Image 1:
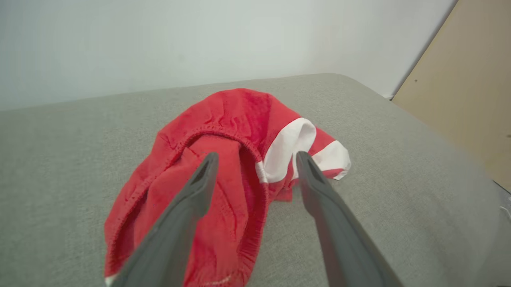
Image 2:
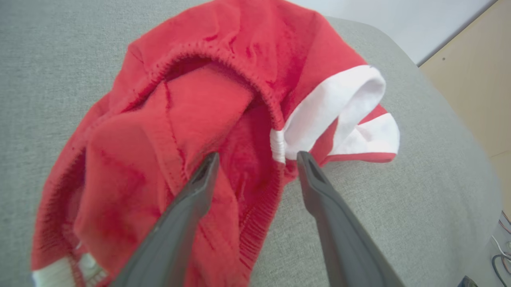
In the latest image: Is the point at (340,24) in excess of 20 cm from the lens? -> yes
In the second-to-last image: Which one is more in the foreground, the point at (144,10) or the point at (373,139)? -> the point at (373,139)
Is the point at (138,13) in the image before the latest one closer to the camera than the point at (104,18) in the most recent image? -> no
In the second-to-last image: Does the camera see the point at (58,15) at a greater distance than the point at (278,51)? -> no
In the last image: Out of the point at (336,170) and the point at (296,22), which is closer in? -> the point at (296,22)
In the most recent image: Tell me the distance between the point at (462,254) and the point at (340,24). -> 44.8 cm
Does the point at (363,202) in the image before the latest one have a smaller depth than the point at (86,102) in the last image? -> no
